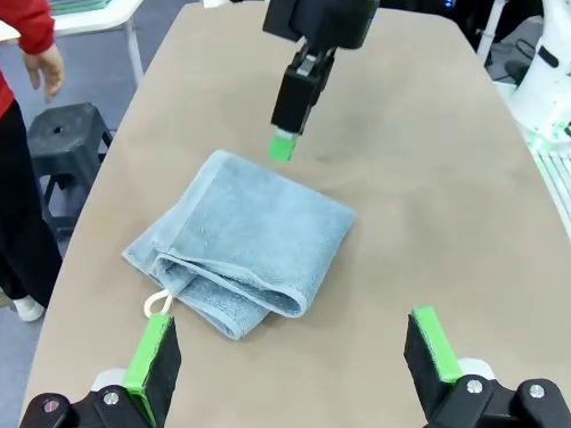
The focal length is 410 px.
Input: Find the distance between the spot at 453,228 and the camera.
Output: Approximately 0.448 m.
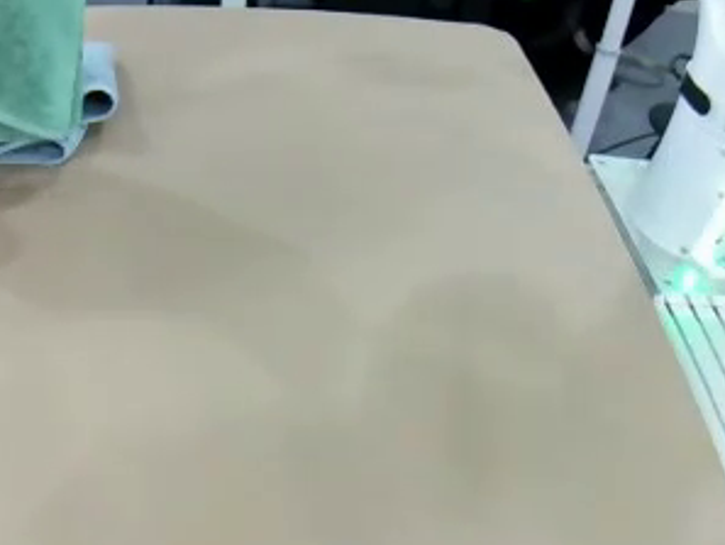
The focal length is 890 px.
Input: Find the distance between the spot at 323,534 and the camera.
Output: Approximately 0.457 m.
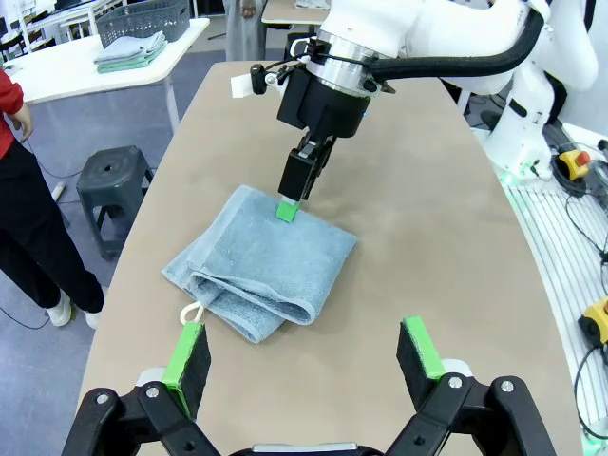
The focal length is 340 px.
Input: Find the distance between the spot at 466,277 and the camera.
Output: Approximately 0.422 m.
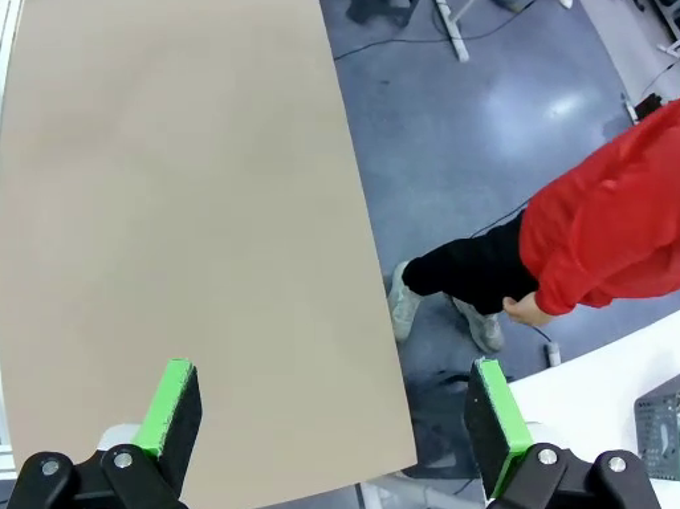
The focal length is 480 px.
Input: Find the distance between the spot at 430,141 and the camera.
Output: Approximately 2.079 m.
